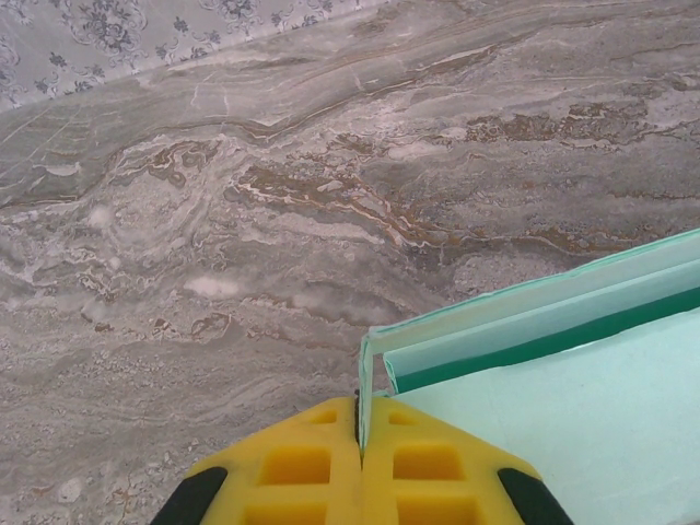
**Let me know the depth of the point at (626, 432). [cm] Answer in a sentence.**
The z-distance from the camera to the point at (626, 432) is 9.0 centimetres.

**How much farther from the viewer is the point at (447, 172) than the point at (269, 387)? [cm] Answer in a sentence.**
With the point at (269, 387) set to zero depth, the point at (447, 172) sits at 6.5 centimetres.

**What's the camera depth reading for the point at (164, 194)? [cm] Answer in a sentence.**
From the look of it, the point at (164, 194) is 29.5 centimetres from the camera.

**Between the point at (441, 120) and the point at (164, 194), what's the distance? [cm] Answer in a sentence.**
The distance of the point at (441, 120) from the point at (164, 194) is about 20.0 centimetres.

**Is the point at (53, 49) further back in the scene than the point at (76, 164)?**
yes

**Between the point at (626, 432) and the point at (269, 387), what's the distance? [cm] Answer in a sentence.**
The vector from the point at (626, 432) to the point at (269, 387) has a length of 15.7 centimetres.

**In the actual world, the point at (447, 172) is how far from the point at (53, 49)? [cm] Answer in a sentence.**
The segment joining the point at (447, 172) and the point at (53, 49) has a length of 37.3 centimetres.

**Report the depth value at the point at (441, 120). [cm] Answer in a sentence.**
Relative to the camera, the point at (441, 120) sits at a depth of 30.3 centimetres.

